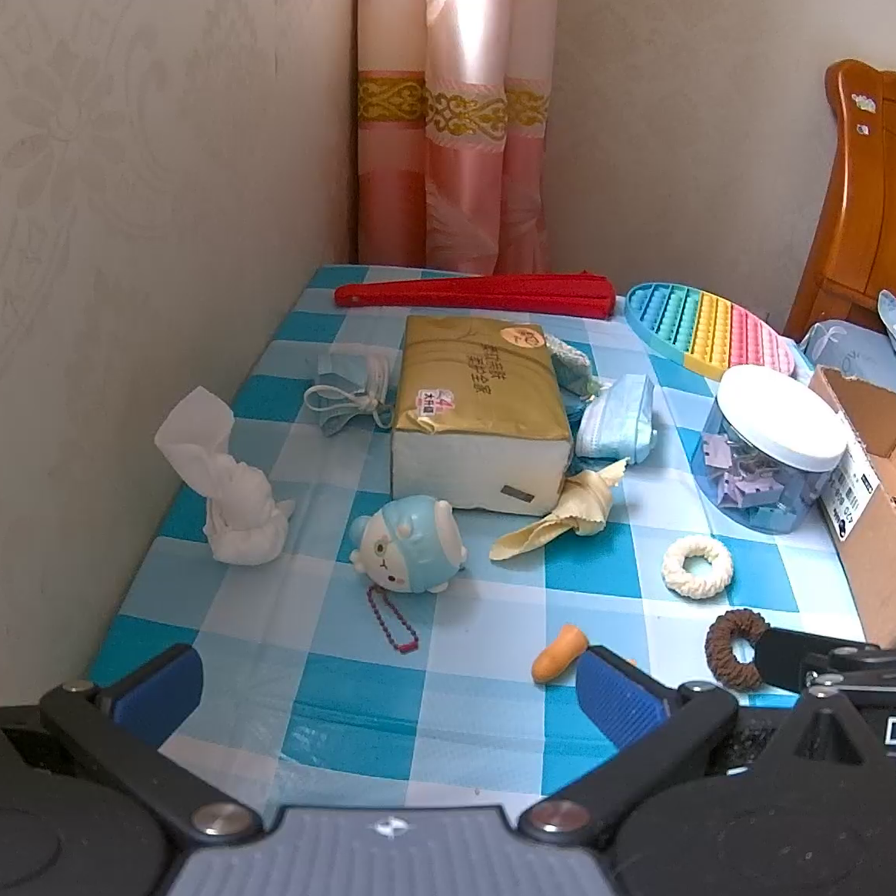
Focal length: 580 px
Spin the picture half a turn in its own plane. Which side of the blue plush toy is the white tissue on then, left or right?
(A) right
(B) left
A
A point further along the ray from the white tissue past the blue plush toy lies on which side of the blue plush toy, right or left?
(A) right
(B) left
A
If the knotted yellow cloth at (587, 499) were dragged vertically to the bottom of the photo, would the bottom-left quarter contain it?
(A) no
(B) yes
A
